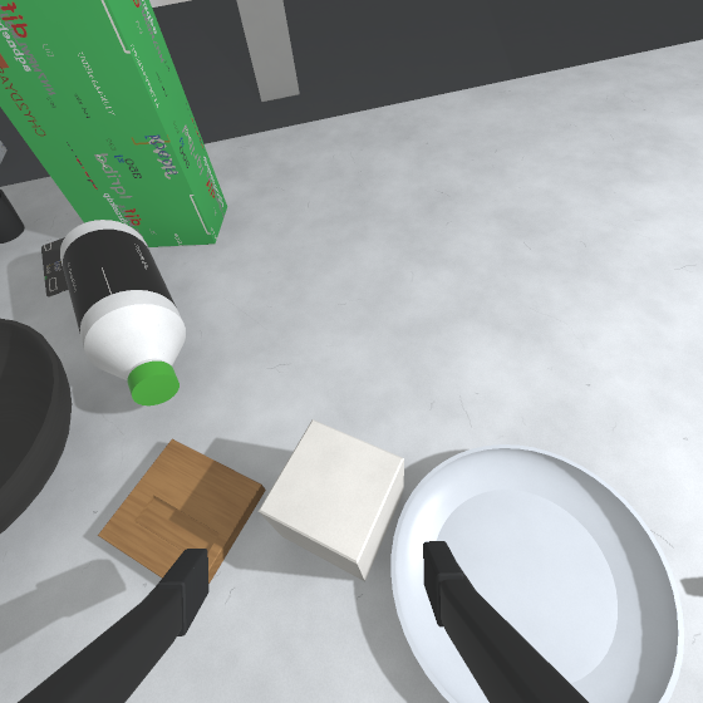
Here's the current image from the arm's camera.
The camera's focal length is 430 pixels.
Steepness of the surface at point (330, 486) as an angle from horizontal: 0°
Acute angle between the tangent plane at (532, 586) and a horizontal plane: 0°
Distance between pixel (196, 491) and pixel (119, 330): 11.8 centimeters
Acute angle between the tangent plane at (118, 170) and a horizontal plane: 90°
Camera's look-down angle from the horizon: 54°
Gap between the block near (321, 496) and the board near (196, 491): 2.5 centimeters
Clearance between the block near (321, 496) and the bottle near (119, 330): 10.8 centimeters
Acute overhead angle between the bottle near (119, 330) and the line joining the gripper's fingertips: 61°
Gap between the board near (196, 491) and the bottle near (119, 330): 2.6 centimeters
